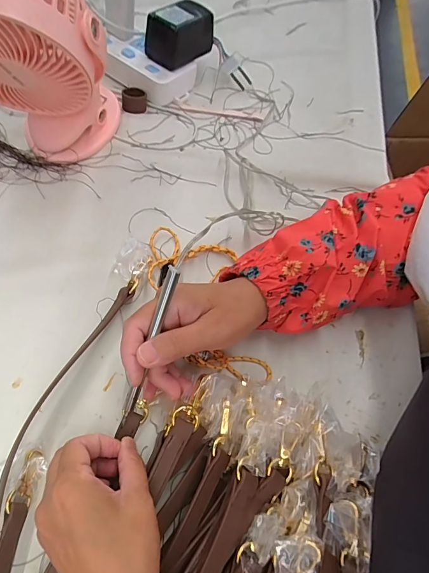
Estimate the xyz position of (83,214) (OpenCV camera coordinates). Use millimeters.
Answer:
(-147, -74, 388)

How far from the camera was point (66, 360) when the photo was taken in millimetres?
308

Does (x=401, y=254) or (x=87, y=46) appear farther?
(x=401, y=254)

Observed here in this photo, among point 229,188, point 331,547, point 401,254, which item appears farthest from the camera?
point 229,188

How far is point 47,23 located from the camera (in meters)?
0.273

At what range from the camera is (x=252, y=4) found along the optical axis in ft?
2.034

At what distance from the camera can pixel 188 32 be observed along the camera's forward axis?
45.5 centimetres

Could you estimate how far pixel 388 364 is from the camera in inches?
14.02

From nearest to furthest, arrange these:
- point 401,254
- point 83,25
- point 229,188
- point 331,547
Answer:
1. point 331,547
2. point 83,25
3. point 401,254
4. point 229,188

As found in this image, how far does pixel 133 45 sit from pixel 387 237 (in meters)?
0.386

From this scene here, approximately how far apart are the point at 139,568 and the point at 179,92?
1.644ft

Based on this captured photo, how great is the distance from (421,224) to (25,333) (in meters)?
0.358

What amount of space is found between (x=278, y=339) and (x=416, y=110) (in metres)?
0.433

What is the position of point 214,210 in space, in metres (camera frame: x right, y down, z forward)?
(-0.006, -0.078, 0.422)

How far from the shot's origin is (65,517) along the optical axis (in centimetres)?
18.3

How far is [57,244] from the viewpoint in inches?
14.37

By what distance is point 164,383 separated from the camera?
270 millimetres

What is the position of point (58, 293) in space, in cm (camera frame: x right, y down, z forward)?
(-15.9, 0.9, 34.0)

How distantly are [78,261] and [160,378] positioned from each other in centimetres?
16.6

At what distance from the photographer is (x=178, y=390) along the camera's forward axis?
10.70 inches

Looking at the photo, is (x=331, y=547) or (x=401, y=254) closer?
(x=331, y=547)

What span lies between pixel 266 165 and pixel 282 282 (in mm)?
193

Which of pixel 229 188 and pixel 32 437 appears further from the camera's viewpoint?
pixel 229 188
